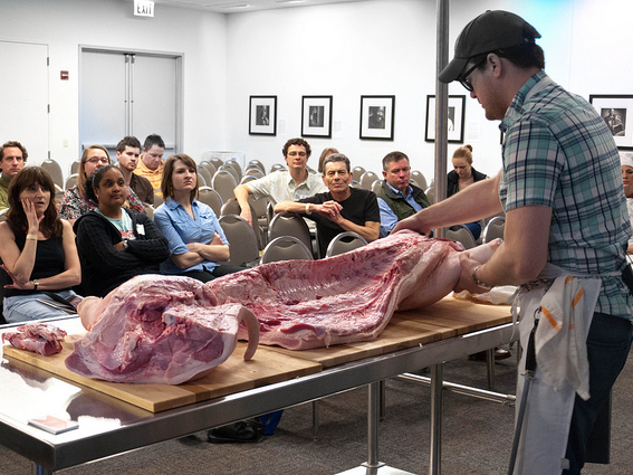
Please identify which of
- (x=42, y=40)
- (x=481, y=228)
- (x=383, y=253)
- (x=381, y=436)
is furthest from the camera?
(x=42, y=40)

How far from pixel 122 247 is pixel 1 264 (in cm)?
62

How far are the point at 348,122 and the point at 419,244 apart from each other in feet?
37.9

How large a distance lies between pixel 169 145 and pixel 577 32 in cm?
789

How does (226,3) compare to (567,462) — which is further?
(226,3)

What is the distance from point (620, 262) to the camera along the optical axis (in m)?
1.85

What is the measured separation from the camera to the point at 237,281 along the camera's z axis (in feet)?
7.18

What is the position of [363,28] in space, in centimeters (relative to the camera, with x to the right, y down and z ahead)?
(82, -363, 1335)

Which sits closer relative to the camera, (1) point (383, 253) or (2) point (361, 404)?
(1) point (383, 253)

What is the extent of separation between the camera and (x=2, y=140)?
12.5 meters

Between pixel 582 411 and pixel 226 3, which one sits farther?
pixel 226 3

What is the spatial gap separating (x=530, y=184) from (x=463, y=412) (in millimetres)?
2672

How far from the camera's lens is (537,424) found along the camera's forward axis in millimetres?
1878

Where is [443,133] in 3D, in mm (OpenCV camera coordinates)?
(449, -366, 2708)

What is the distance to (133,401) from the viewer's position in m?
1.55

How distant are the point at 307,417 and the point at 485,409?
99cm

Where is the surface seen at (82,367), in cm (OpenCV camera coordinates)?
(-52, 29, 170)

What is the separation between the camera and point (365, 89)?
527 inches

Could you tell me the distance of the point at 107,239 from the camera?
158 inches

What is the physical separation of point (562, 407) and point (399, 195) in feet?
13.7

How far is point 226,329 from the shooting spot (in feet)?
5.54

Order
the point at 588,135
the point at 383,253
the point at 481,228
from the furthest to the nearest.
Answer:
the point at 481,228 > the point at 383,253 > the point at 588,135

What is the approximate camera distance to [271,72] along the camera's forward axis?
1482 centimetres
